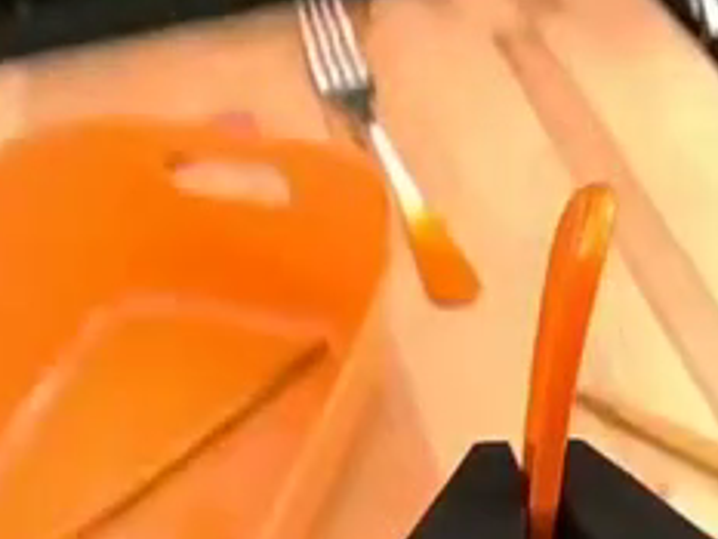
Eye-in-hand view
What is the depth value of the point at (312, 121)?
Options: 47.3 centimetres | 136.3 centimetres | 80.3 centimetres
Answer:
47.3 centimetres
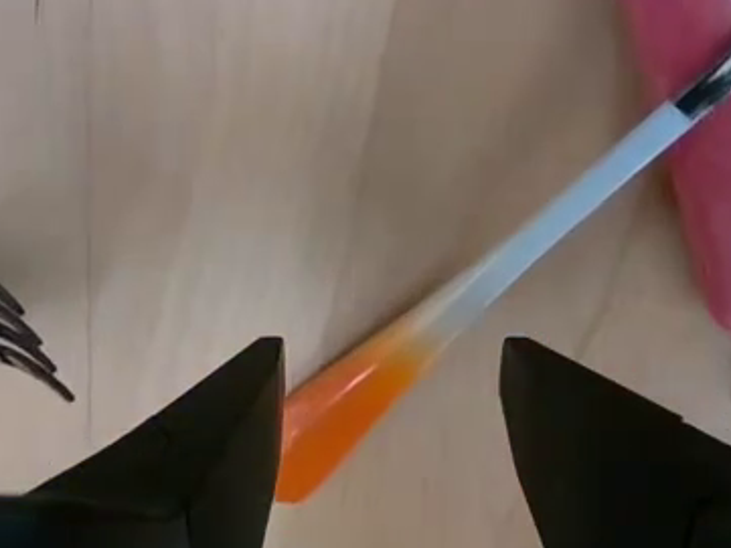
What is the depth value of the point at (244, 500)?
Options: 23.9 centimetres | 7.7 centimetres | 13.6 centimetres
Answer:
7.7 centimetres
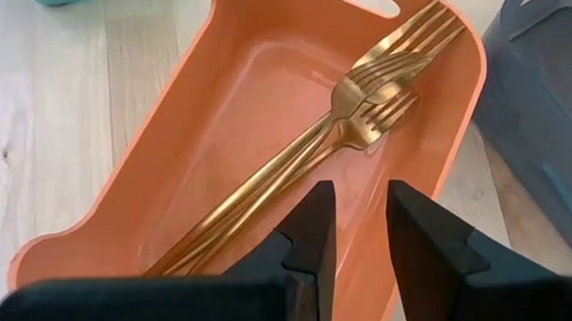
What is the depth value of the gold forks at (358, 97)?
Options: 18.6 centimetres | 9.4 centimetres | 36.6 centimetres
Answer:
18.6 centimetres
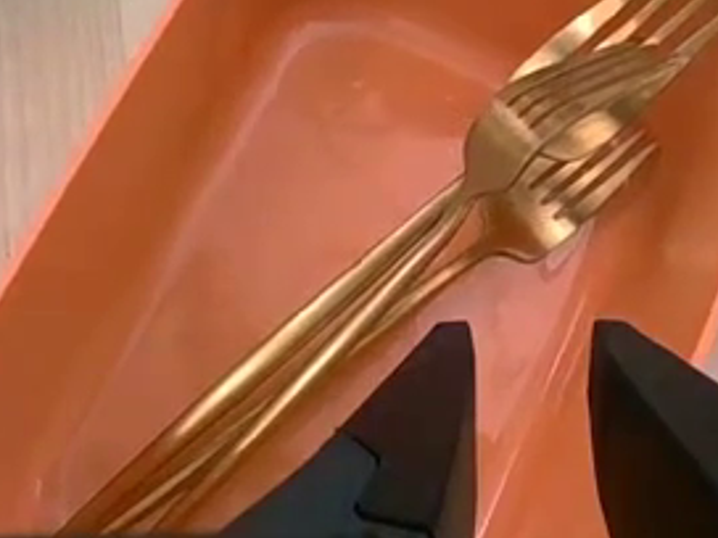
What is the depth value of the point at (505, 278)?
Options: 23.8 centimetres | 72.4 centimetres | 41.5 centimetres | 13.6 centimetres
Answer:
23.8 centimetres
